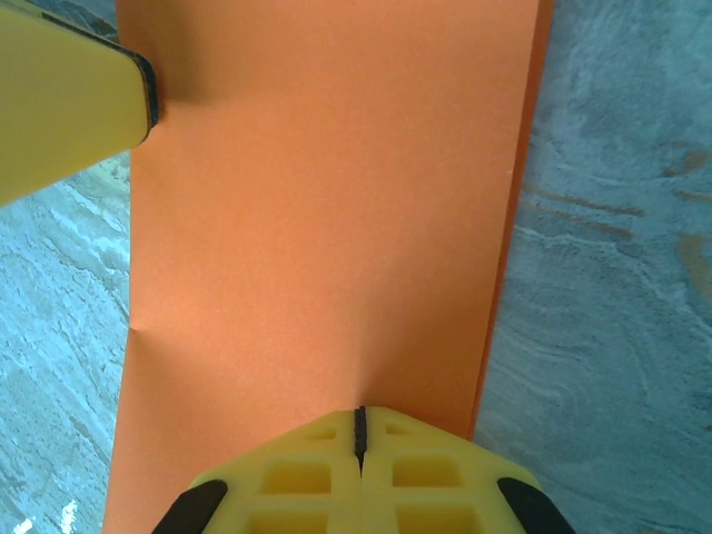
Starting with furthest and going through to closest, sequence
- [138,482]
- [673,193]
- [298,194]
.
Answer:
[138,482], [298,194], [673,193]

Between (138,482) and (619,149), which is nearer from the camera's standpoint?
(619,149)

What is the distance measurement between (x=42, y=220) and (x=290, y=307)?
98mm

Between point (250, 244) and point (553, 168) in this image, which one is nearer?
point (553, 168)

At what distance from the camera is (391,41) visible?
0.238 ft

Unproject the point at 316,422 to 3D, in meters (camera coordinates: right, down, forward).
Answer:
(-0.008, 0.030, 0.083)

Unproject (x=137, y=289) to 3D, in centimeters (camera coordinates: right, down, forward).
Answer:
(-6.1, 0.6, 12.0)

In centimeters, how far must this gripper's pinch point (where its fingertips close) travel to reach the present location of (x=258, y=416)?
2.9

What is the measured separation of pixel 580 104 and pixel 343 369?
0.065 m

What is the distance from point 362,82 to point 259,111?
0.93 inches

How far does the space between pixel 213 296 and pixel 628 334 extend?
0.285 feet

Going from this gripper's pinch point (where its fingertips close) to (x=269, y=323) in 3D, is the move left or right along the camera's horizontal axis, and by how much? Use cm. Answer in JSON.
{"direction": "left", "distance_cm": 2.1}

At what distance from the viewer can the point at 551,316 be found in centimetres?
7.3

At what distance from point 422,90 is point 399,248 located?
2.7cm

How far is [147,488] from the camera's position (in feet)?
0.447

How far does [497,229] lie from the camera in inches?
2.86

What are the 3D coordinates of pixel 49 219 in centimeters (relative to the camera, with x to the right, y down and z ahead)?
(-9.7, -1.5, 13.5)

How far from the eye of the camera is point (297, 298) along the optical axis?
9.4cm

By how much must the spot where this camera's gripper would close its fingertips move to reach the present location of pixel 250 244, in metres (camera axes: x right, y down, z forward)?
(-0.025, -0.041, 0.003)

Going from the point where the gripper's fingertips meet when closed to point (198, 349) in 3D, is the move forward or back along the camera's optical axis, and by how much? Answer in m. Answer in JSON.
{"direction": "forward", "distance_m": 0.019}

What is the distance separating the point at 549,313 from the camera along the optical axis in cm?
7.3

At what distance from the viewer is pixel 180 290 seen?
11.1 centimetres

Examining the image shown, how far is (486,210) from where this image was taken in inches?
2.86

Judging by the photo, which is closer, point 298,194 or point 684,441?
point 684,441

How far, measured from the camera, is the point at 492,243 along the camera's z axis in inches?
2.90

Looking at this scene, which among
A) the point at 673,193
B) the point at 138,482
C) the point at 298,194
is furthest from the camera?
the point at 138,482

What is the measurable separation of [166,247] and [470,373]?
80 mm
